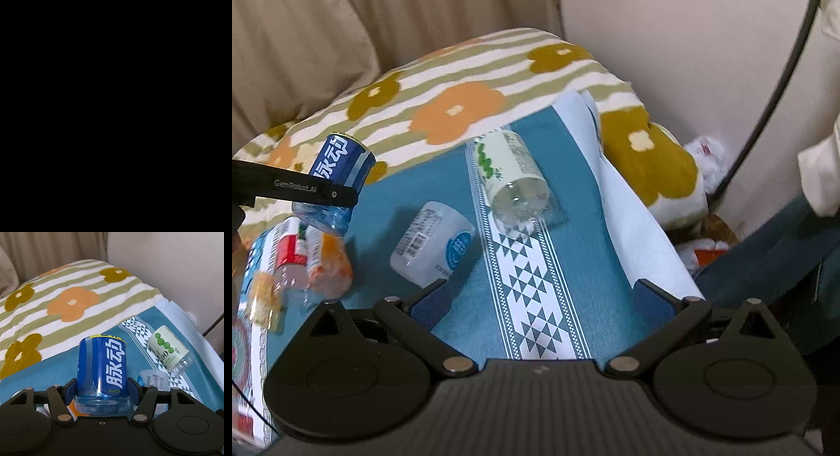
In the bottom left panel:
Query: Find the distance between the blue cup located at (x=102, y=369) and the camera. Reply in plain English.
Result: It's 0.124 m away.
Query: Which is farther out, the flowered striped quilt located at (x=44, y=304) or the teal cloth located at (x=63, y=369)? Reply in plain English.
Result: It would be the flowered striped quilt.
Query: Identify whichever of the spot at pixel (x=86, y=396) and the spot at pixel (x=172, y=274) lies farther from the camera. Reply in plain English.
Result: The spot at pixel (x=172, y=274), it's more distant.
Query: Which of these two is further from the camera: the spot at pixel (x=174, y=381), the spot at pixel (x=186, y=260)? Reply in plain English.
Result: The farther one is the spot at pixel (x=186, y=260).
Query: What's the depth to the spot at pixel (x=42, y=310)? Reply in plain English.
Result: 0.619 m from the camera.
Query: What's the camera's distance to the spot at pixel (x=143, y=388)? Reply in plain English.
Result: 0.103 m or so.
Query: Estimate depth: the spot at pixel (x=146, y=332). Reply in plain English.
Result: Roughly 0.326 m from the viewpoint.
